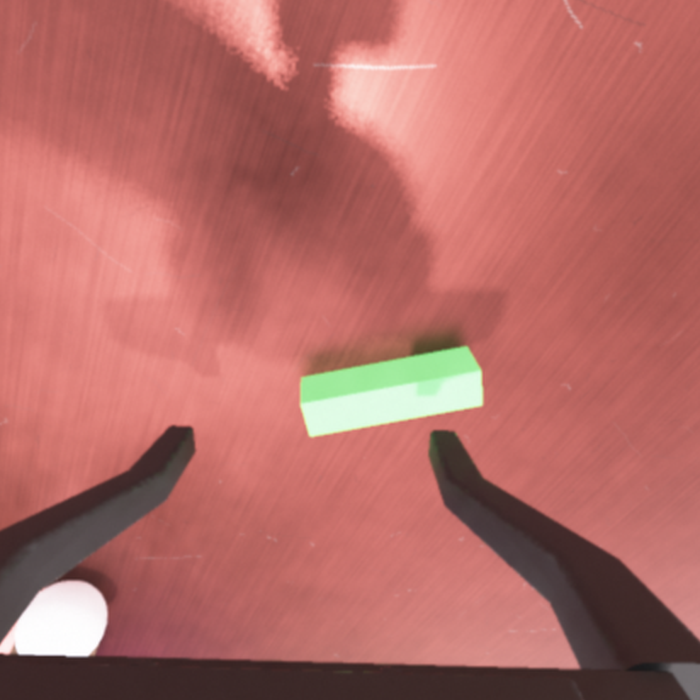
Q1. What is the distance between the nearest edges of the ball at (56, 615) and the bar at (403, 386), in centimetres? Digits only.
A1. 15

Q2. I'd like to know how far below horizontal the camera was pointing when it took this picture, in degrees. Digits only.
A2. 58

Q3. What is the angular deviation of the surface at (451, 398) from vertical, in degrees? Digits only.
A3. 90

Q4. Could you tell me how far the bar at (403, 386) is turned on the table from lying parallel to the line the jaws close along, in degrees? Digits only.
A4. 11

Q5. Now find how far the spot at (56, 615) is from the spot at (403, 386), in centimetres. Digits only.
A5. 20

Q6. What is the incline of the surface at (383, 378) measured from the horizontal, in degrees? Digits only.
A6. 90

